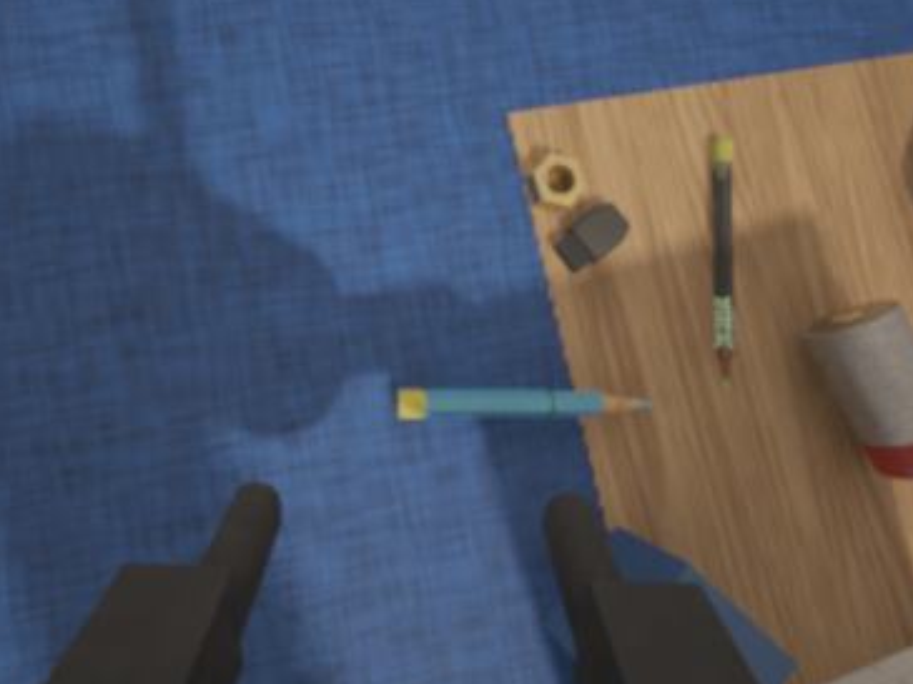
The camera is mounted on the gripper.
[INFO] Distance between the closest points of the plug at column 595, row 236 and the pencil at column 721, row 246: 3.8 cm
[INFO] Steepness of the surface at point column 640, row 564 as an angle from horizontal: 90°
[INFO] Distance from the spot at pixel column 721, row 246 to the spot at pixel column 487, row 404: 11.8 cm
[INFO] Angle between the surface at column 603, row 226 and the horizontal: 2°
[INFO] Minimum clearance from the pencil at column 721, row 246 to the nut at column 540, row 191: 5.9 cm
